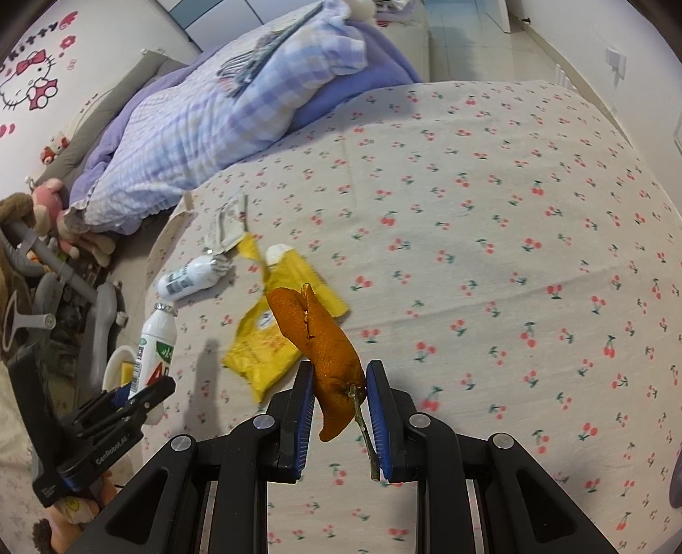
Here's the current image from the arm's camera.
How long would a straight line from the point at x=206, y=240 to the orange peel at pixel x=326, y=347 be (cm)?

30.1cm

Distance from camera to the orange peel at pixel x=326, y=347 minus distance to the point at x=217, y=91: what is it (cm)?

-27.2cm

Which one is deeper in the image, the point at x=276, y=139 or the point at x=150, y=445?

The point at x=276, y=139

